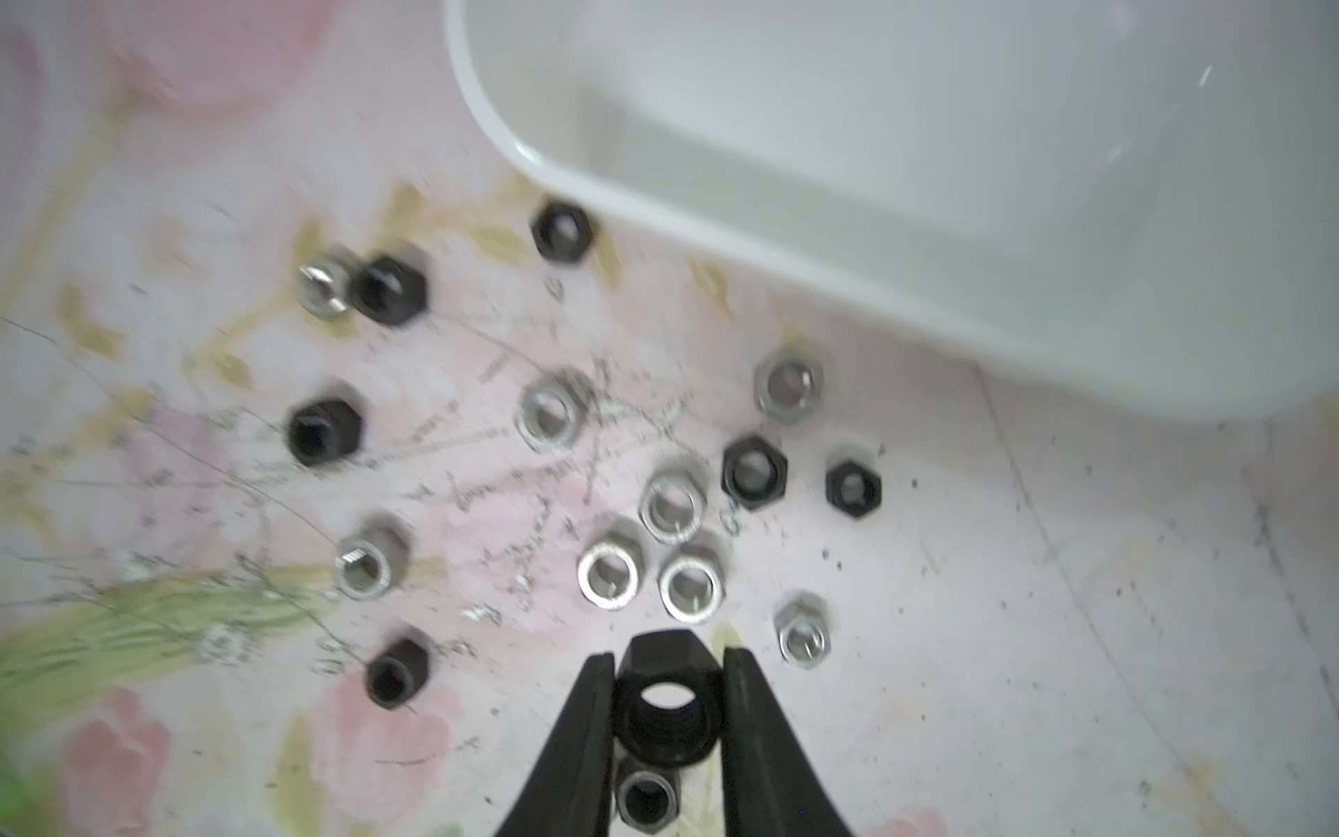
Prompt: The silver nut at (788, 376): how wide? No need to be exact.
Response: Around 3 cm

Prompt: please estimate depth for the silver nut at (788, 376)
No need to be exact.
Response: Around 18 cm

